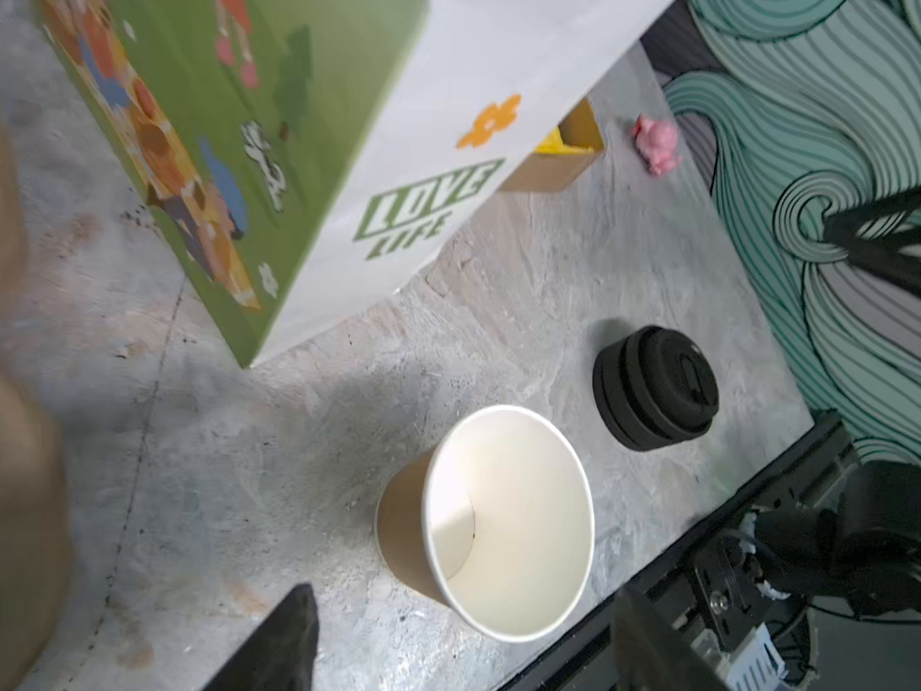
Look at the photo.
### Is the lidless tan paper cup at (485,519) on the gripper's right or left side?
Right.

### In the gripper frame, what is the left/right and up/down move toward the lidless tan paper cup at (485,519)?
Right 15 mm and down 121 mm.

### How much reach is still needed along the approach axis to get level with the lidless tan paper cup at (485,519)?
About 137 mm.

